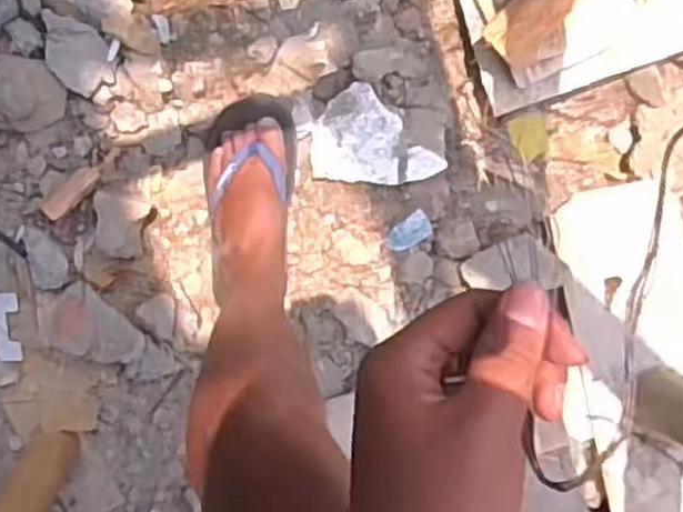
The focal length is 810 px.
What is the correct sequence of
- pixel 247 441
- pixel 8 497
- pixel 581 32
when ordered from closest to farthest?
pixel 247 441 → pixel 8 497 → pixel 581 32

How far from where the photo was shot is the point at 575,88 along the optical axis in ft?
3.140

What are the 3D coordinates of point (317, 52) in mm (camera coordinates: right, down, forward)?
(-29, -241, 952)

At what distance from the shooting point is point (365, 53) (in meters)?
0.945

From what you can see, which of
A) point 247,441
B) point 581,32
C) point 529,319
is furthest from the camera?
point 581,32

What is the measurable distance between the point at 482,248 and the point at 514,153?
124 millimetres

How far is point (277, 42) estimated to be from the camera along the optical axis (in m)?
0.954

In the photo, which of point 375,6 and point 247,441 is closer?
point 247,441

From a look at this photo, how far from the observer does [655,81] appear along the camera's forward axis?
0.959m

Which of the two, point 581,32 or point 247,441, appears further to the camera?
point 581,32

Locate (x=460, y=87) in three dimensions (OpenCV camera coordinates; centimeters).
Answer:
(14.3, -20.5, 98.9)

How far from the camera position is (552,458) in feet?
3.597

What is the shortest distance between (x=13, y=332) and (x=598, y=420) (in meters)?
0.743

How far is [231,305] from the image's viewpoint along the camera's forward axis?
2.661 ft

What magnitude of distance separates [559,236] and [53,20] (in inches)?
25.92

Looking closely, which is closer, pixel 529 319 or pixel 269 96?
pixel 529 319

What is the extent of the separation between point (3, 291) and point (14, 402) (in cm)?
14.5

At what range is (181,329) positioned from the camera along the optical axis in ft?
3.407

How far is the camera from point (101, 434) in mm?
1049

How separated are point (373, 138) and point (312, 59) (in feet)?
0.391

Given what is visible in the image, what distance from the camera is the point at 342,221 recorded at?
102.7 centimetres

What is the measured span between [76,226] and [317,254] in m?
0.306

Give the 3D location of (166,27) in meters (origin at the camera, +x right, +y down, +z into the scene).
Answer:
(-0.208, -0.272, 0.936)
